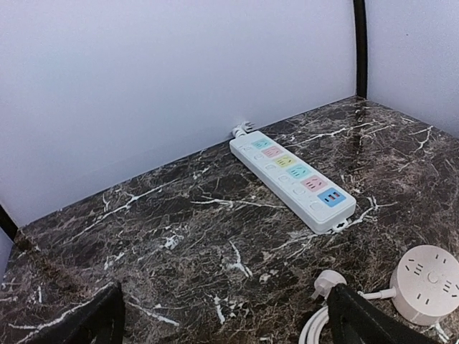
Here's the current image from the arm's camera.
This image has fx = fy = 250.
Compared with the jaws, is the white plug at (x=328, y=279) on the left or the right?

Right.

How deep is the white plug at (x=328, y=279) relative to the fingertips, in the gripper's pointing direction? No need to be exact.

About 11 cm.

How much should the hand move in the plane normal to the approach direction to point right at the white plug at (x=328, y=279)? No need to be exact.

Right: 11 cm, down: 12 cm.

